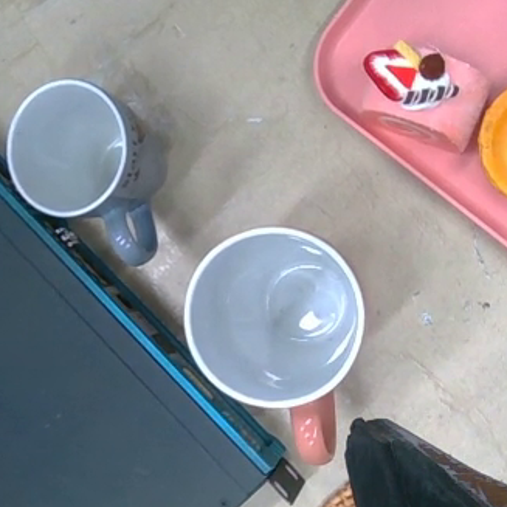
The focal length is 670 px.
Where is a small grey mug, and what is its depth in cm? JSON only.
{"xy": [86, 162], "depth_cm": 34.6}
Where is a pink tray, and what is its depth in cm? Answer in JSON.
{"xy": [496, 2], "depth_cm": 34.7}
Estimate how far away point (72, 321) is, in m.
0.40
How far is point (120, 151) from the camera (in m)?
0.34
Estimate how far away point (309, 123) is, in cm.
38.4
